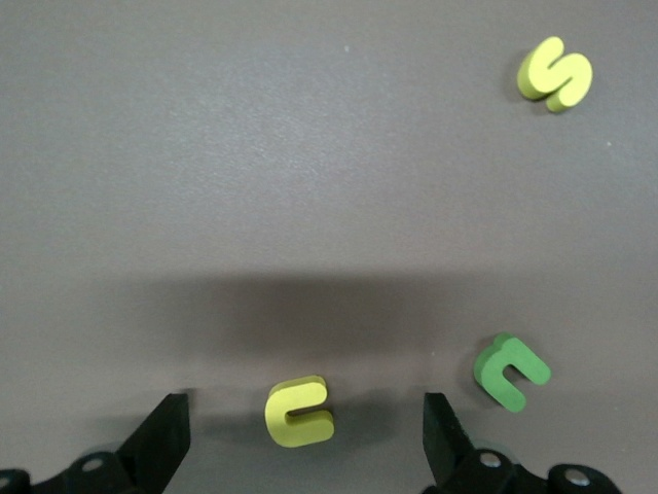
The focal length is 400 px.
To line the gripper up with the yellow letter at (545,72), it should move 0.09 metres to the right and 0.13 metres up.
The yellow letter at (545,72) lies at roughly 0.14 metres from the camera.
